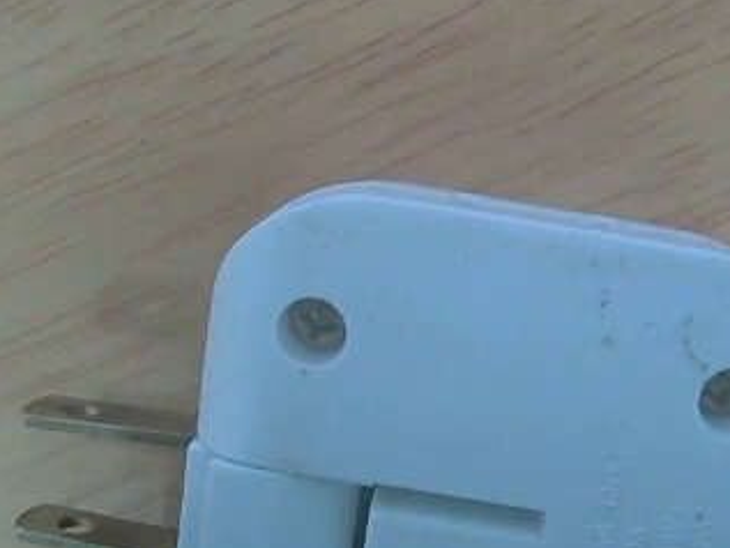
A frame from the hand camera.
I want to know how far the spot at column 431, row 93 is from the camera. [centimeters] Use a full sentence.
From the lens, the spot at column 431, row 93 is about 8.8 centimeters away.
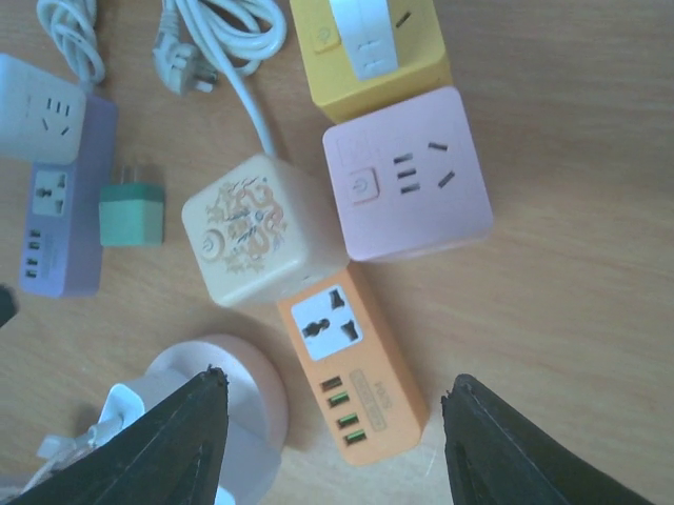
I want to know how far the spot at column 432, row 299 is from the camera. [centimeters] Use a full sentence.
From the lens, the spot at column 432, row 299 is about 24.3 centimeters away.
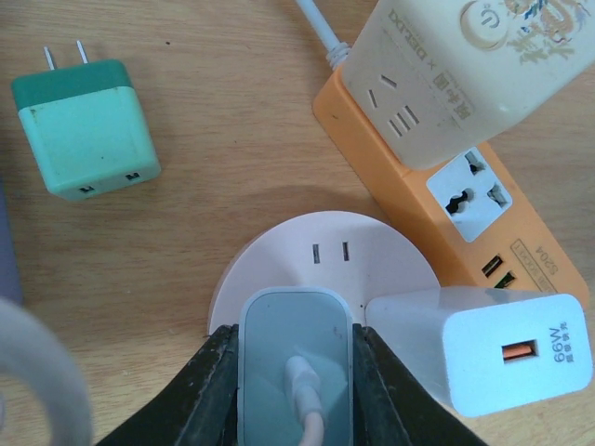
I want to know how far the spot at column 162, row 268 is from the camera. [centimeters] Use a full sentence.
From the lens, the spot at column 162, row 268 is about 15.8 centimeters away.
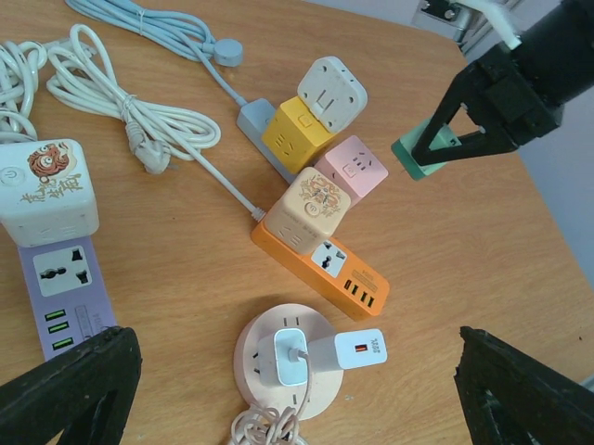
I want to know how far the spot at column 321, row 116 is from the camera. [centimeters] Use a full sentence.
From the lens, the spot at column 321, row 116 is about 37.5 centimeters away.
